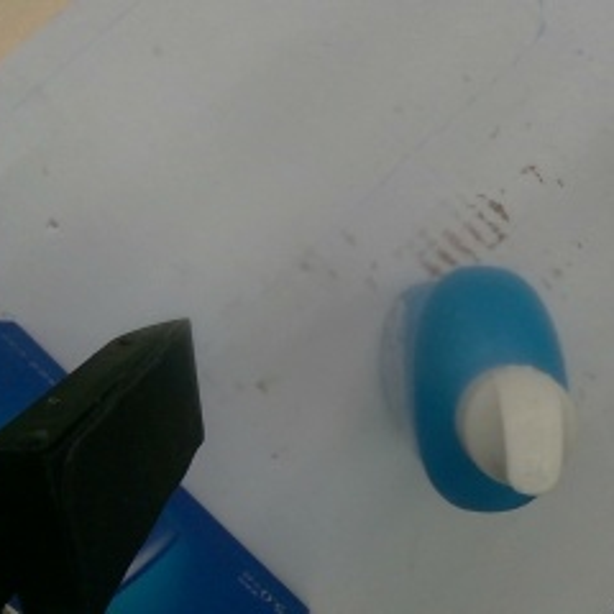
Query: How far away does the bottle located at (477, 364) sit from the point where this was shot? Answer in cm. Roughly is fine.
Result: around 17 centimetres
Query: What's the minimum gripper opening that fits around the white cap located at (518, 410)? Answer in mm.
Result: around 29 millimetres
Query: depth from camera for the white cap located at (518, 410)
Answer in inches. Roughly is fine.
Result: around 6 inches
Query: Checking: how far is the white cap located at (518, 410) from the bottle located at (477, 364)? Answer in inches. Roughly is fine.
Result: around 1 inch
